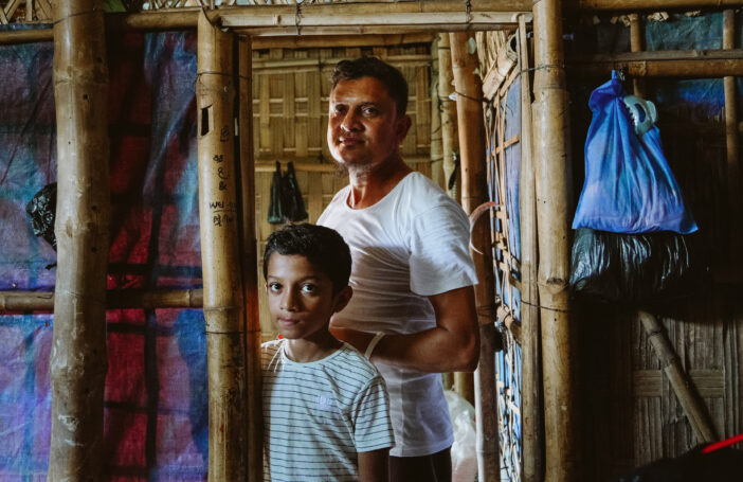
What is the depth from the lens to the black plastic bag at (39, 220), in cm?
202.3
